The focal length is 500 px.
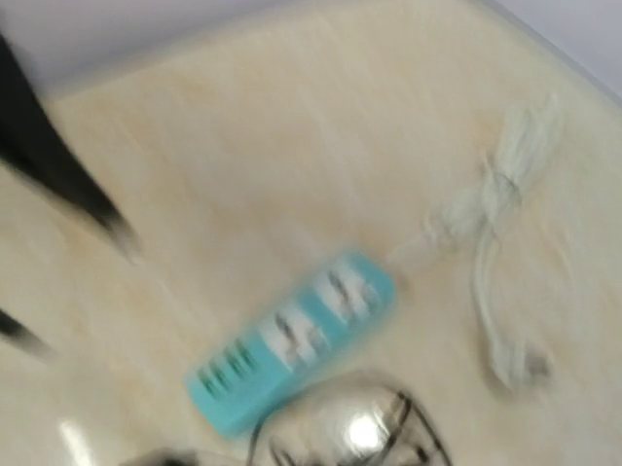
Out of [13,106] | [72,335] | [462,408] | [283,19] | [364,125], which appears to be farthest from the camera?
[283,19]

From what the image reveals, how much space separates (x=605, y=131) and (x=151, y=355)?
50.9 centimetres

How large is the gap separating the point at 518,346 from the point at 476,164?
0.615 feet

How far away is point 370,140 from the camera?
1.596 feet

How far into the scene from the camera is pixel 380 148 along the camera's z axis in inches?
18.90

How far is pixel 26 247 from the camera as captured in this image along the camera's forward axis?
1.366 feet

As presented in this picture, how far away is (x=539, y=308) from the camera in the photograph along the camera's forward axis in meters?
0.373

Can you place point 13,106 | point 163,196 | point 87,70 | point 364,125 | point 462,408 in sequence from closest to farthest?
point 13,106 → point 462,408 → point 163,196 → point 364,125 → point 87,70

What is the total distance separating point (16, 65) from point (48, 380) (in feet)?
0.938

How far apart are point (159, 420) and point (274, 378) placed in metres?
0.092

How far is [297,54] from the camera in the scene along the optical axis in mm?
576

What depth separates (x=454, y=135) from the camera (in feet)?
1.606

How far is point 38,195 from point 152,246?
0.147 metres

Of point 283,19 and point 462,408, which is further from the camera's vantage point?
point 283,19

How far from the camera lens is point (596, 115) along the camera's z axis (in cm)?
51.2

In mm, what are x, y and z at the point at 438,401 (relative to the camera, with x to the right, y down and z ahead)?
(90, 118, 334)

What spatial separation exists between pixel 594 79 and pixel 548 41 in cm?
8.4

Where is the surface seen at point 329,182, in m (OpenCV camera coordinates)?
(0.017, -0.046, 0.454)

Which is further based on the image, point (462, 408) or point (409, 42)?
point (409, 42)

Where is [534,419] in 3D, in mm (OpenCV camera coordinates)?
(159, 132, 322)

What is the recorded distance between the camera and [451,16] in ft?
2.076

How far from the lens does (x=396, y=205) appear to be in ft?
1.433

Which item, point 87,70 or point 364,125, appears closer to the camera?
point 364,125
